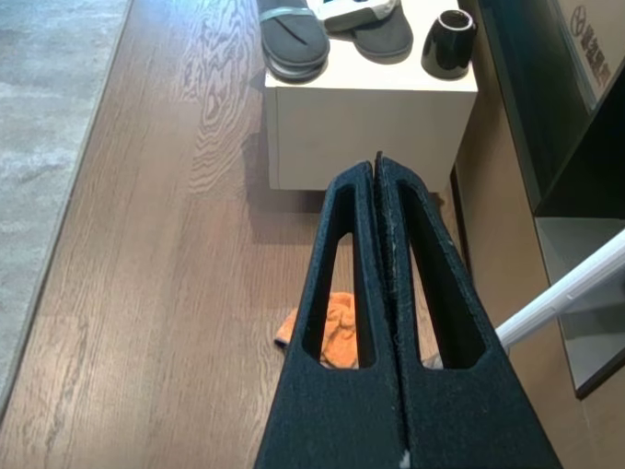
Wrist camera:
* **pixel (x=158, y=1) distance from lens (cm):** 180.7
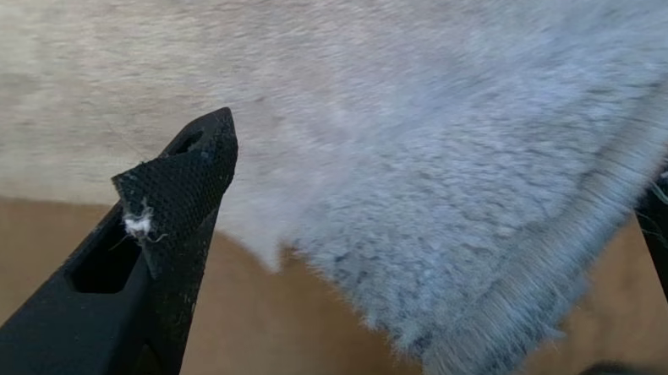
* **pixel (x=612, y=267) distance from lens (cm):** 46.6
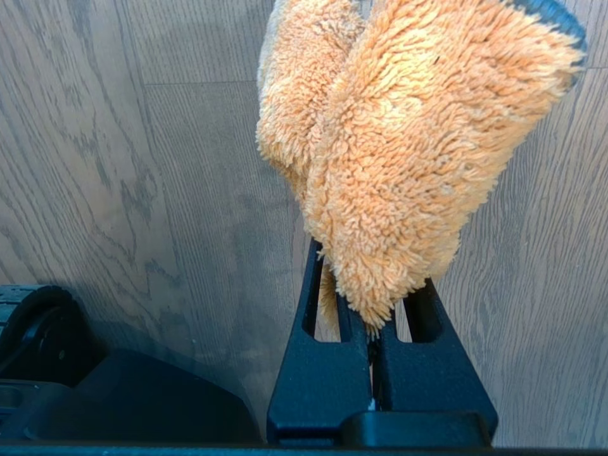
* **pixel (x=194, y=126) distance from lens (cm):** 40.8
